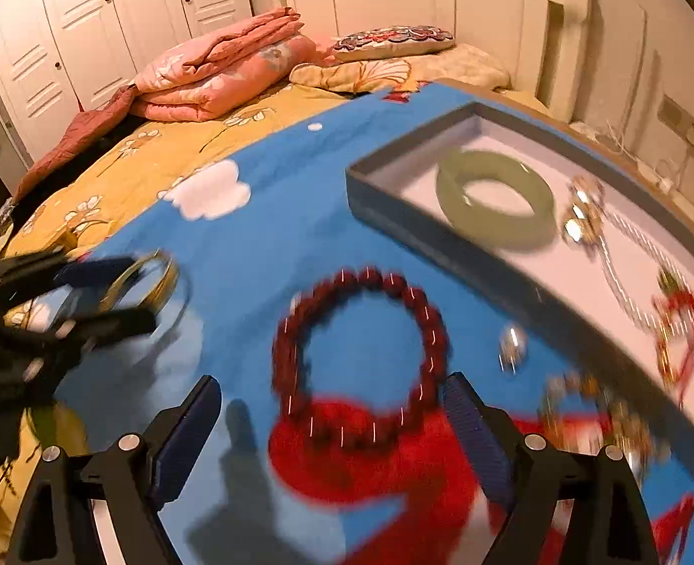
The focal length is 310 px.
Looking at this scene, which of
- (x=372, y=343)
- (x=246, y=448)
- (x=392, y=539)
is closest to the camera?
(x=392, y=539)

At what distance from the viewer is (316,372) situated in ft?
0.418

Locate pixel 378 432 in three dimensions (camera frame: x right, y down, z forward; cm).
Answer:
(1.3, 5.8, 11.0)

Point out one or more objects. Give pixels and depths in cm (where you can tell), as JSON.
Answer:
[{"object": "red bead bracelet", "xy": [360, 355]}, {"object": "tray", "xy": [395, 218], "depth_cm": 15.3}]

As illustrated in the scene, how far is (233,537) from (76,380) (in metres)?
0.135

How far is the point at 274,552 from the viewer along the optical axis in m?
0.081

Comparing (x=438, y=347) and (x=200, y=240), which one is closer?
(x=438, y=347)

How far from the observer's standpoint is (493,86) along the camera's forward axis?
69.4 centimetres

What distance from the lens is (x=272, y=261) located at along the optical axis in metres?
0.166

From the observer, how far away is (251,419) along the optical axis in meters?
0.116

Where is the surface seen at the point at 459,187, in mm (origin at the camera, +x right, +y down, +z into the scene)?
(67, -57, 170)

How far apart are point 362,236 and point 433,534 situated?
0.491 feet

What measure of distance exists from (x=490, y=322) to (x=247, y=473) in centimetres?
12.6

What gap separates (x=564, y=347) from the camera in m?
0.113

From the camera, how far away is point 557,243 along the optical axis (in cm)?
15.8

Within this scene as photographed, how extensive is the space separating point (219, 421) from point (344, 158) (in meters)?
0.195

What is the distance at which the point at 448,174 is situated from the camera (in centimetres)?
17.8

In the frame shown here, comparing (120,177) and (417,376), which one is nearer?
(417,376)
